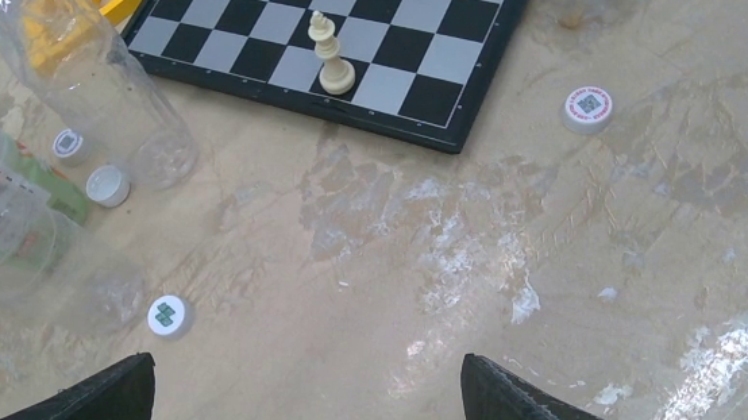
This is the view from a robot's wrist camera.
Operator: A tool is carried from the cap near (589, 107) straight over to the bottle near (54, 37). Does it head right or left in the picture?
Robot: Left.
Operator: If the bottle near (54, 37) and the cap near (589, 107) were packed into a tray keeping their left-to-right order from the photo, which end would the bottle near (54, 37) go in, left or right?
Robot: Left.
